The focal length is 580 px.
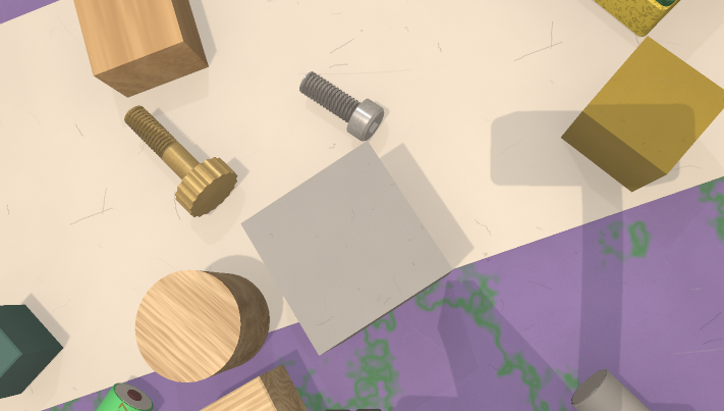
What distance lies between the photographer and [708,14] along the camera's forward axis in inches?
10.74

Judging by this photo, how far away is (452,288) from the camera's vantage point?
0.27 metres

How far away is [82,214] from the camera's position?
0.30 metres

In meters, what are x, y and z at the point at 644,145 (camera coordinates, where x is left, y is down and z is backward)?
(-0.111, -0.023, -0.228)

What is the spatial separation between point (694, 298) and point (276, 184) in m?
0.20

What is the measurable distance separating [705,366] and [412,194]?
14.8 centimetres

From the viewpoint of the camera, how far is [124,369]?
0.28 metres

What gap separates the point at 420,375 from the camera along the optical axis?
0.870ft

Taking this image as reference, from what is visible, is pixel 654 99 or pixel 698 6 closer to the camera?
pixel 654 99

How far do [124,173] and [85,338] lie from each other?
0.276 ft

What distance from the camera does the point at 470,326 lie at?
266mm

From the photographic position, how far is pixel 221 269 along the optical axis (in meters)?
0.28

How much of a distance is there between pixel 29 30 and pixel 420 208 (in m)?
0.23

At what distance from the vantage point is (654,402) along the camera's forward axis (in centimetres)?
25.2

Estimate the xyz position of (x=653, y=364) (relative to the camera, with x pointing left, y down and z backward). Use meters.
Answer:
(-0.128, 0.070, -0.254)

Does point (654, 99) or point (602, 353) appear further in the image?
point (602, 353)
